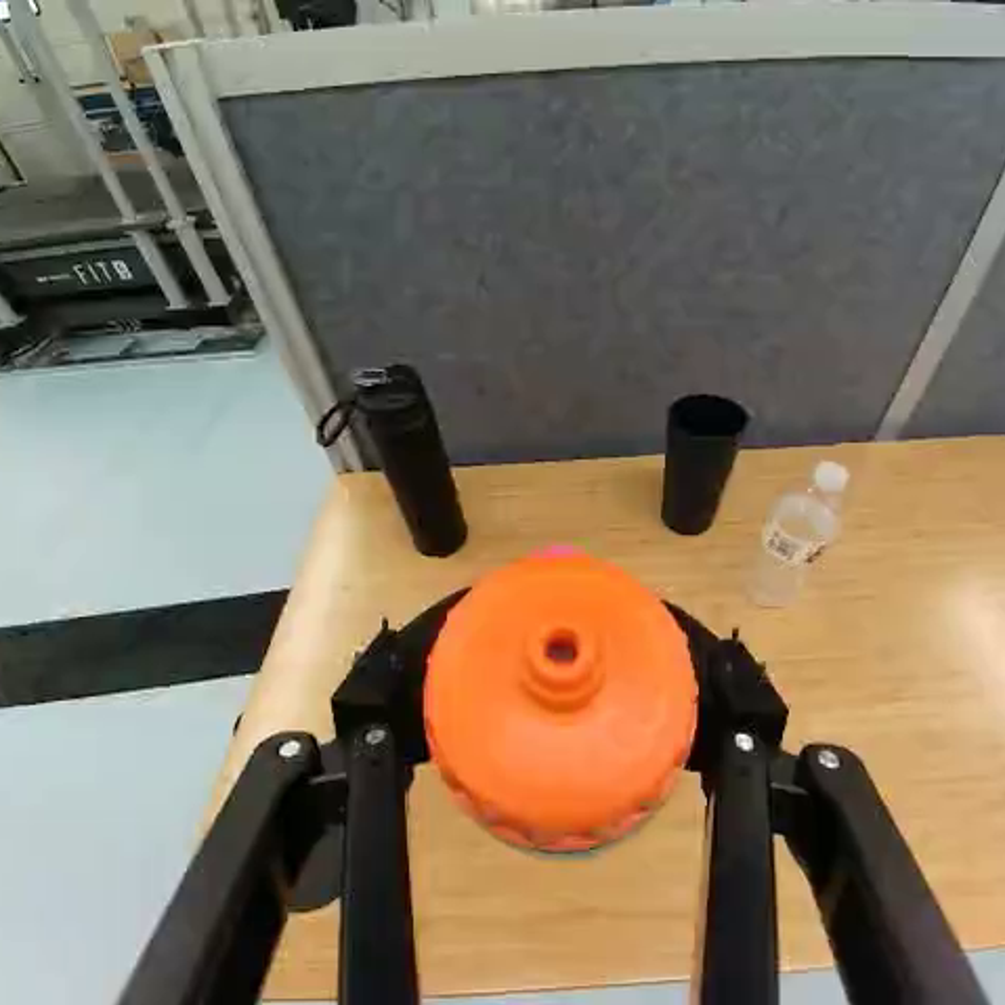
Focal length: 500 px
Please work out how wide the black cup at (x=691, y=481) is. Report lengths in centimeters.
I'd estimate 7.5 centimeters.

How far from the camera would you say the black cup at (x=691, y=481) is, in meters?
0.599 meters, roughly.

